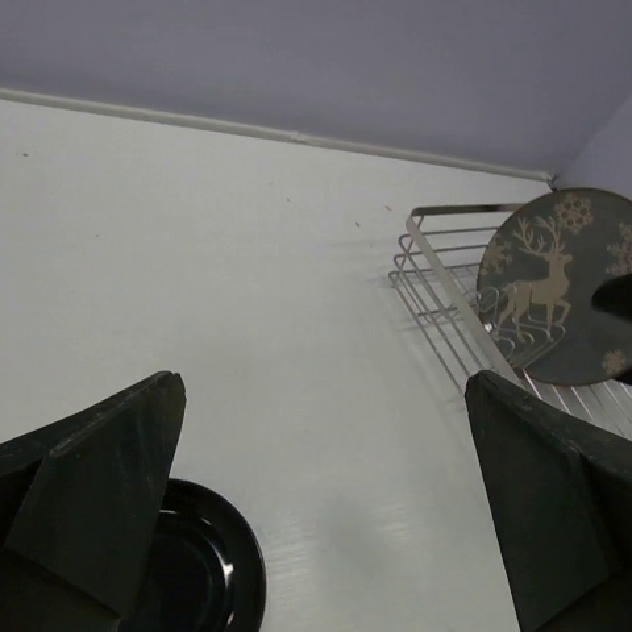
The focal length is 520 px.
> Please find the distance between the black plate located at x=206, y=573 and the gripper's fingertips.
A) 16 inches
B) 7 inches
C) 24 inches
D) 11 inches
D
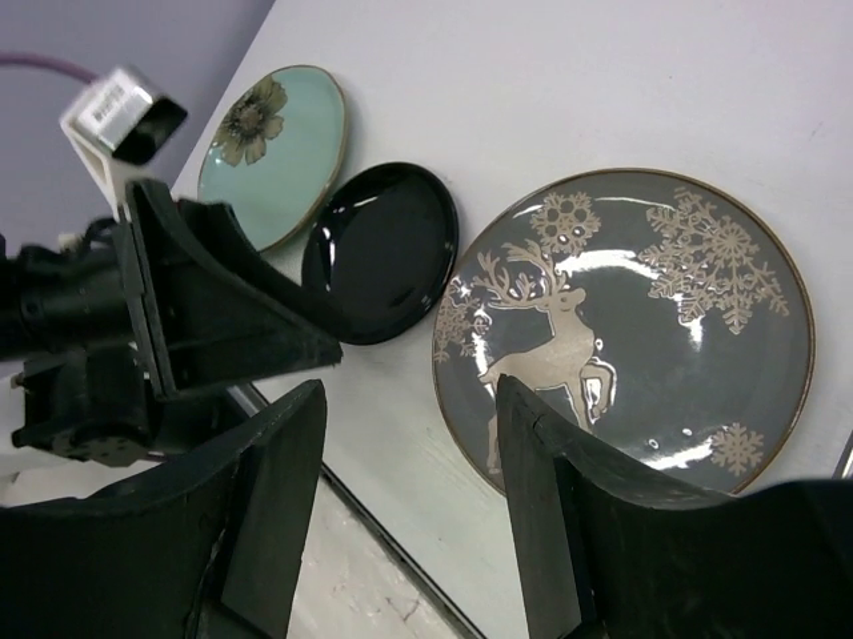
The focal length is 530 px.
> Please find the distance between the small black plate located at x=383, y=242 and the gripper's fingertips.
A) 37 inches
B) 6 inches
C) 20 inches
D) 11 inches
D
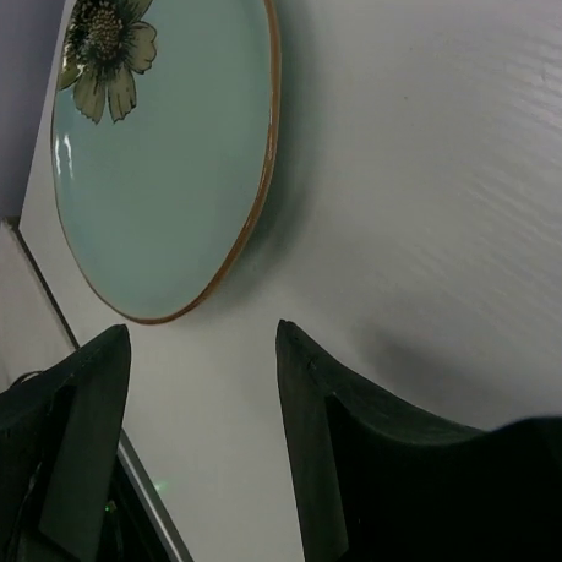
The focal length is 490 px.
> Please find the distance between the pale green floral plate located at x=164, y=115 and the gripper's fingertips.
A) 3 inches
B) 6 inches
B
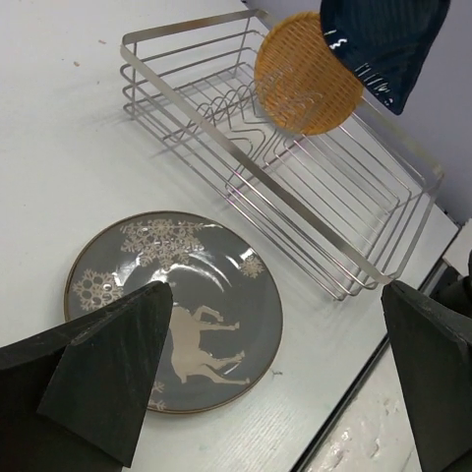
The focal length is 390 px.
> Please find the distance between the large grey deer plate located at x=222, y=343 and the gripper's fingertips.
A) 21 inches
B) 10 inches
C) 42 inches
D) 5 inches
B
